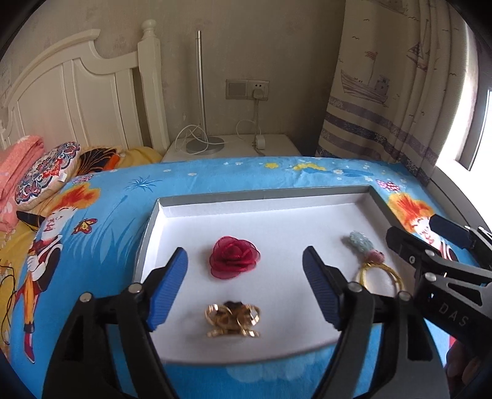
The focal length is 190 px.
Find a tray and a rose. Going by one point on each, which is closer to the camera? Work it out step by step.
Tray: pixel (282, 222), depth: about 22.2 cm
Rose: pixel (233, 257), depth: about 16.3 cm
Depths: 16.3 < 22.2
Answer: rose
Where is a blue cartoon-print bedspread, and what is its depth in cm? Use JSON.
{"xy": [84, 245], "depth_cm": 17.7}
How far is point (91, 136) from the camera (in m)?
0.650
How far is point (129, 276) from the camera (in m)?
0.161
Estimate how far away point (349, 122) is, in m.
0.486
